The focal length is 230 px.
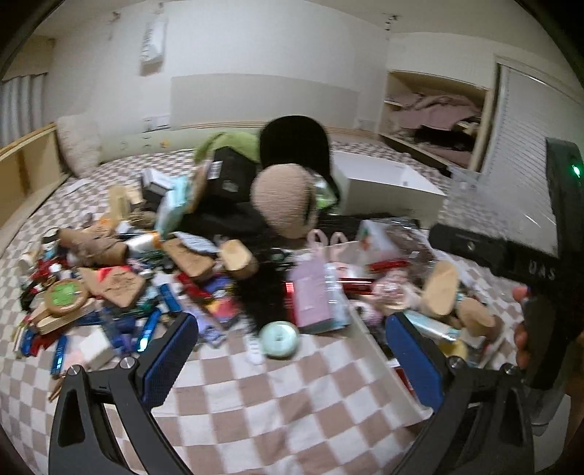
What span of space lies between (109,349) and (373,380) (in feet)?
1.178

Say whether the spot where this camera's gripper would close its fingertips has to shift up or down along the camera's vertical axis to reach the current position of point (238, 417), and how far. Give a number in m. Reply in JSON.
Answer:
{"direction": "down", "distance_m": 0.149}

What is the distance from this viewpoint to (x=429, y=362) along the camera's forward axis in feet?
0.214

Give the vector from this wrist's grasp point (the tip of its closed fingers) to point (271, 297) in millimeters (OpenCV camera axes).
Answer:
(-26, 32, 185)

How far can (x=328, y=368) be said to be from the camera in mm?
254

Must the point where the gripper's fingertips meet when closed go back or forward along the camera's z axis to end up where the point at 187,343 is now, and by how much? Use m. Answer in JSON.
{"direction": "back", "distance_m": 0.038}

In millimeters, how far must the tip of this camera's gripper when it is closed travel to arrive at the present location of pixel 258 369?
167

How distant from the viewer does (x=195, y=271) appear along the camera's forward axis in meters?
0.320

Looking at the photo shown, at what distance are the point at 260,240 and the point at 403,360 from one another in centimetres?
33.1

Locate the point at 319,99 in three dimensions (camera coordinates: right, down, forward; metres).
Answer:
(0.187, -0.942, 1.157)

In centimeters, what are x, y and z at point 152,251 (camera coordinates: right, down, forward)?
(-27.0, 0.1, 38.0)

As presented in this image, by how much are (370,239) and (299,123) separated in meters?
0.282

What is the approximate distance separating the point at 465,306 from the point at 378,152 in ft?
3.865

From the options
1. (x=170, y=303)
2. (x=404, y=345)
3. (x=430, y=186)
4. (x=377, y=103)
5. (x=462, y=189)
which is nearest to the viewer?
(x=404, y=345)

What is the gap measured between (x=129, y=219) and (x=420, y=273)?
59.7 cm

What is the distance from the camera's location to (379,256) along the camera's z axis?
31.5 cm

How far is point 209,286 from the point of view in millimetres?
330

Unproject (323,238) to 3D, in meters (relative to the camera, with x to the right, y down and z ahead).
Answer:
(0.058, -0.021, 0.386)

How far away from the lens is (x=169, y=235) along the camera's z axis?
1.376ft

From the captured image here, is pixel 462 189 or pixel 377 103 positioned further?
pixel 377 103

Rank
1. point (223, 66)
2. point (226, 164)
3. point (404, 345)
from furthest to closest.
point (223, 66) → point (226, 164) → point (404, 345)

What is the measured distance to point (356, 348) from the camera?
278 mm

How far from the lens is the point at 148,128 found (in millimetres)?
908

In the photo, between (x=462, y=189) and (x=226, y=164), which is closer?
(x=226, y=164)

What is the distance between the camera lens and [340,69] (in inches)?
41.31

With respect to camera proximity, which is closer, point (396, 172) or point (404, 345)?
point (404, 345)

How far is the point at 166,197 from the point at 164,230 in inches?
2.94
